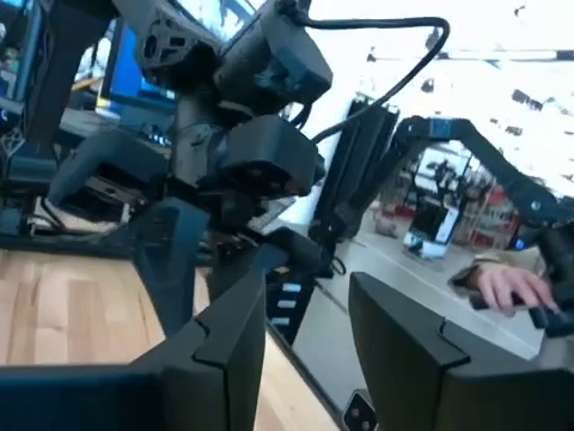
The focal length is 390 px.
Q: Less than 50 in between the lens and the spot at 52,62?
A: yes
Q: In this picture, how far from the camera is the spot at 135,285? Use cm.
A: 59.5 cm
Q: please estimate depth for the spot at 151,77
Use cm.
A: 31.5 cm
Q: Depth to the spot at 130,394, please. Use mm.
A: 35 mm
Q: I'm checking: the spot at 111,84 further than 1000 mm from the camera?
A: no
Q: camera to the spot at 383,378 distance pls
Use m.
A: 0.082 m
